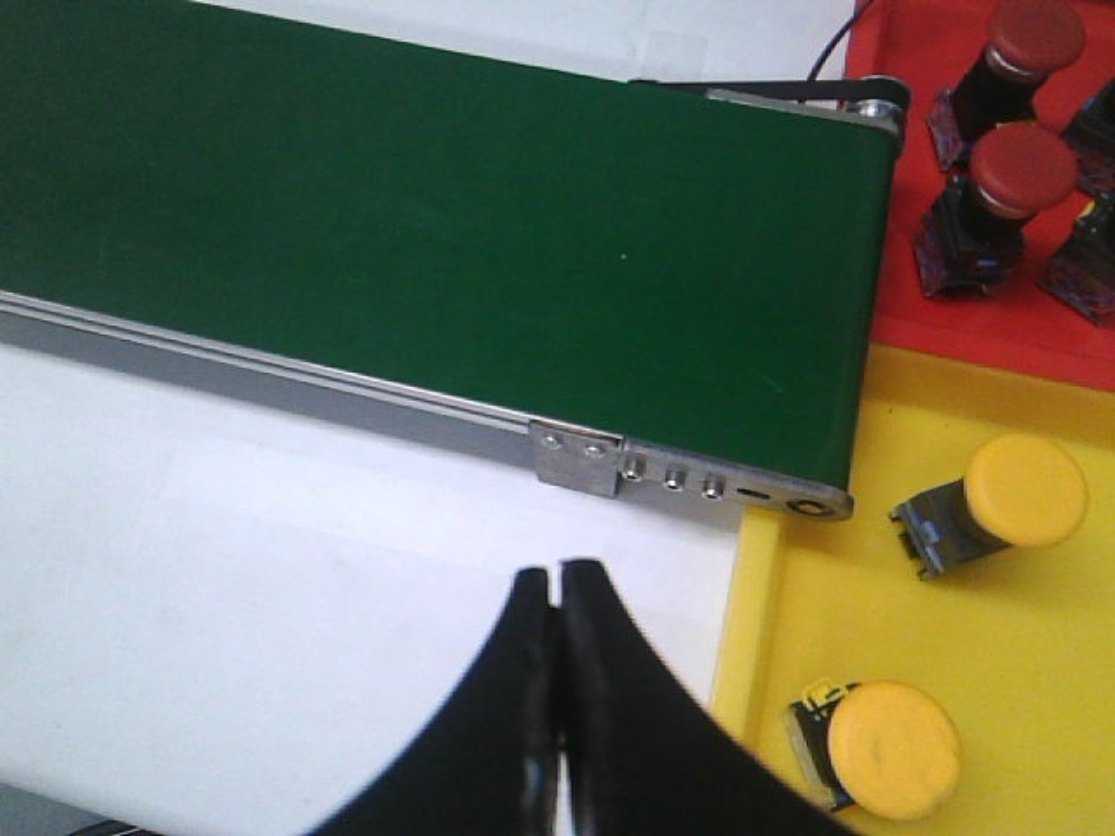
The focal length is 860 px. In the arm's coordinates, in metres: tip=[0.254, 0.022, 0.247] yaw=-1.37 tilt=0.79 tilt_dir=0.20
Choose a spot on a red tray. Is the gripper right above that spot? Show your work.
Red tray: pixel (919, 42)
Where the gripper would land: (578, 740)
Gap right in the picture ≈ 0.183 m
Gap up in the picture ≈ 0.328 m
Picture right, in the arm's axes = (cos(yaw), sin(yaw)) = (cos(-1.37), sin(-1.37)) = (0.199, -0.980)
Picture up, in the arm's axes = (-sin(yaw), cos(yaw)) = (0.980, 0.199)
Move = gap right * picture right + gap up * picture up = 0.183 * (0.199, -0.980) + 0.328 * (0.980, 0.199) = (0.358, -0.114) m
Target = tip + move = (0.254, 0.022) + (0.358, -0.114) = (0.612, -0.092) m
Length of the move = sqrt(0.358^2 + (-0.114)^2) = 0.376 m
Lined up (within 0.02 m)? 0.376 >= 0.02, so no
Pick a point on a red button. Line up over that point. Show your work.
Red button: pixel (1023, 166)
Where the gripper would land: (578, 740)
Gap right in the picture ≈ 0.170 m
Gap up in the picture ≈ 0.191 m
Picture right, in the arm's axes = (cos(yaw), sin(yaw)) = (cos(-1.37), sin(-1.37)) = (0.199, -0.980)
Picture up, in the arm's axes = (-sin(yaw), cos(yaw)) = (0.980, 0.199)
Move = gap right * picture right + gap up * picture up = 0.170 * (0.199, -0.980) + 0.191 * (0.980, 0.199) = (0.221, -0.129) m
Target = tip + move = (0.254, 0.022) + (0.221, -0.129) = (0.475, -0.107) m
Length of the move = sqrt(0.221^2 + (-0.129)^2) = 0.256 m
Lined up before the move (within 0.02 m)? 0.256 >= 0.02, so no
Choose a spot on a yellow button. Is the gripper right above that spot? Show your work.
Yellow button: pixel (892, 739)
Where the gripper would land: (578, 740)
Gap right in the picture ≈ 0.092 m
Gap up in the picture ≈ -0.005 m
Picture right, in the arm's axes = (cos(yaw), sin(yaw)) = (cos(-1.37), sin(-1.37)) = (0.199, -0.980)
Picture up, in the arm's axes = (-sin(yaw), cos(yaw)) = (0.980, 0.199)
Move = gap right * picture right + gap up * picture up = 0.092 * (0.199, -0.980) + (-0.005) * (0.980, 0.199) = (0.013, -0.091) m
Target = tip + move = (0.254, 0.022) + (0.013, -0.091) = (0.267, -0.069) m
Length of the move = sqrt(0.013^2 + (-0.091)^2) = 0.092 m
Lined up (within 0.02 m)? 0.092 >= 0.02, so no
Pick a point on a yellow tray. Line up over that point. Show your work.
Yellow tray: pixel (1007, 636)
Where the gripper would land: (578, 740)
Gap right in the picture ≈ 0.166 m
Gap up in the picture ≈ 0.035 m
Picture right, in the arm's axes = (cos(yaw), sin(yaw)) = (cos(-1.37), sin(-1.37)) = (0.199, -0.980)
Picture up, in the arm's axes = (-sin(yaw), cos(yaw)) = (0.980, 0.199)
Move = gap right * picture right + gap up * picture up = 0.166 * (0.199, -0.980) + 0.035 * (0.980, 0.199) = (0.067, -0.156) m
Target = tip + move = (0.254, 0.022) + (0.067, -0.156) = (0.321, -0.134) m
Length of the move = sqrt(0.067^2 + (-0.156)^2) = 0.170 m
Lined up before the move (within 0.02 m)? 0.170 >= 0.02, so no
